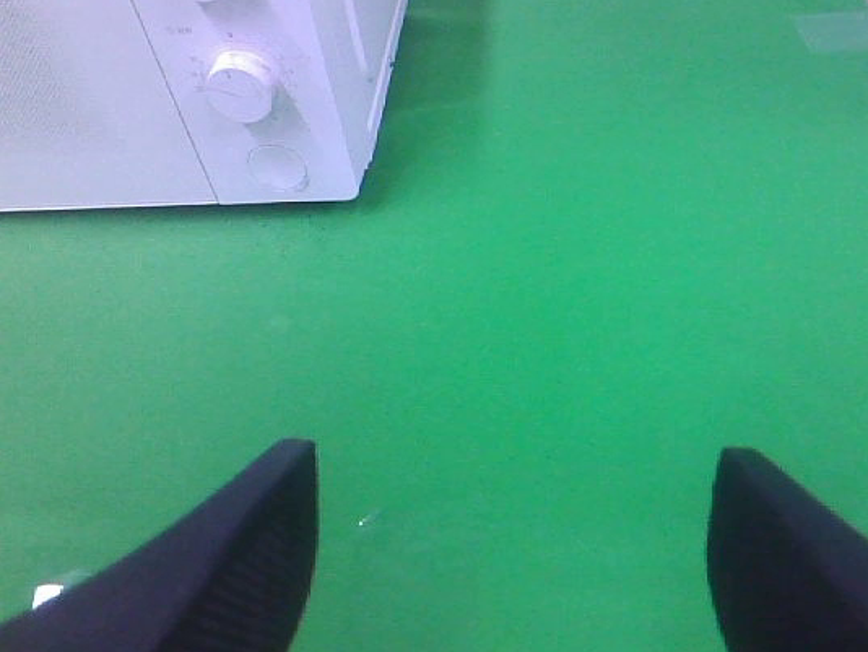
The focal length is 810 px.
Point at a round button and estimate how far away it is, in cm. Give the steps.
Position in the image: (278, 168)
Edges: (249, 168), (306, 168)
Span in the image = 306 - 249 = 57 px
Actual span ≈ 3.4 cm
Distance = focal length * actual span / span in the image = 810 * 3.4 / 57 = 48.3 cm
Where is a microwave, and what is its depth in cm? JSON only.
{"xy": [184, 65], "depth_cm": 45.1}
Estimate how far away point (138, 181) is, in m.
0.509
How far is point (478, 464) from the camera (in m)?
0.404
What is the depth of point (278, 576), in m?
0.099
